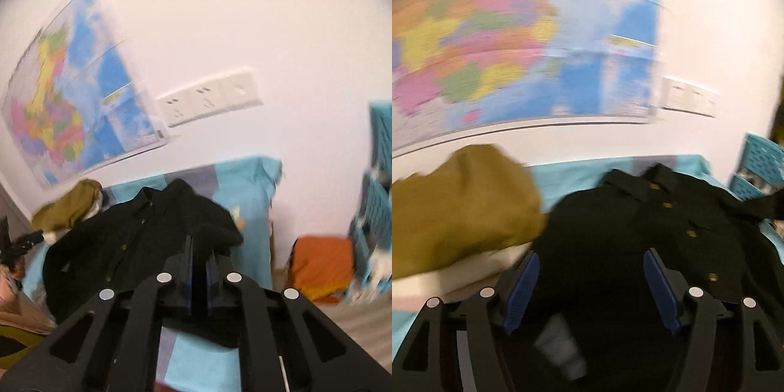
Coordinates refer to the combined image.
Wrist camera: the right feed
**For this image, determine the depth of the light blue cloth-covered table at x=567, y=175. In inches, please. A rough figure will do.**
Approximately 18 inches.

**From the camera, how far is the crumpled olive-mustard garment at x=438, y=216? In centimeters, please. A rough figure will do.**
19 centimeters, roughly.

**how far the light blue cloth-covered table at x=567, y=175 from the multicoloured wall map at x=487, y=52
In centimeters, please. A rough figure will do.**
About 32 centimeters.

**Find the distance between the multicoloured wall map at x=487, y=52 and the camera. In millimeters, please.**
Its depth is about 256 millimeters.

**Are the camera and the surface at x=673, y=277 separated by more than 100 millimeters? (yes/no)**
no

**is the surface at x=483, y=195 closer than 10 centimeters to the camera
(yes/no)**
no

